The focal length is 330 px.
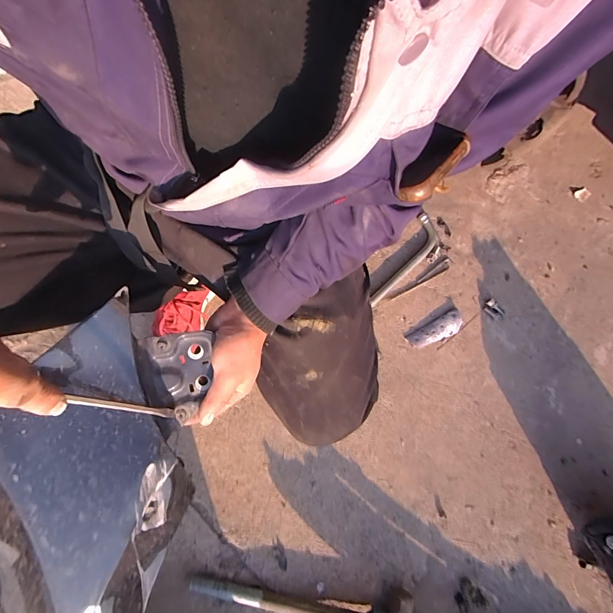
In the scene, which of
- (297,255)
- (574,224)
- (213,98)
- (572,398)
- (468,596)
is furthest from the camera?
(574,224)

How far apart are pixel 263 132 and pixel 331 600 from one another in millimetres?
763

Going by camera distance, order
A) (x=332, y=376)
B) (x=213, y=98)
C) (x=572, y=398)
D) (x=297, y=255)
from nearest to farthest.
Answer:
(x=213, y=98) < (x=297, y=255) < (x=332, y=376) < (x=572, y=398)

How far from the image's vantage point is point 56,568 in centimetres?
29.5

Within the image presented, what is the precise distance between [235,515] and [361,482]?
0.845 feet

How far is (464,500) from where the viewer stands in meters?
0.659

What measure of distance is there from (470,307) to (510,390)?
0.209 m

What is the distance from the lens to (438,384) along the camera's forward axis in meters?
0.736

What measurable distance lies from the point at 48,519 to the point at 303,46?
16.44 inches

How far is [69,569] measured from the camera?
30.0 centimetres

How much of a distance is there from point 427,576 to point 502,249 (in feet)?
2.466

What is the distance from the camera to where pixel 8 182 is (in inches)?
13.06

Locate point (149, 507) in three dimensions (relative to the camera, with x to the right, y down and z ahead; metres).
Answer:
(-0.161, 0.206, 0.336)

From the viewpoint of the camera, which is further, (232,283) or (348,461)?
(348,461)

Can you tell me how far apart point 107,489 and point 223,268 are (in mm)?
261

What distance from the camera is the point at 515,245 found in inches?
34.14

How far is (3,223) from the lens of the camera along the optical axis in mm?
323

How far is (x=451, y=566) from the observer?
62.3 centimetres

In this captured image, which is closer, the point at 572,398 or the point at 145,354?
the point at 145,354

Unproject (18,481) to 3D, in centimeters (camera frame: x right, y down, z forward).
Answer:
(-25.4, 15.4, 28.9)

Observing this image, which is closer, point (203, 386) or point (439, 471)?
point (203, 386)

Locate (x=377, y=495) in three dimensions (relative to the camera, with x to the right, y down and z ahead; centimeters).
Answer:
(14.2, 37.9, 65.8)

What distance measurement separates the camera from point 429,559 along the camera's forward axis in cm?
62.9
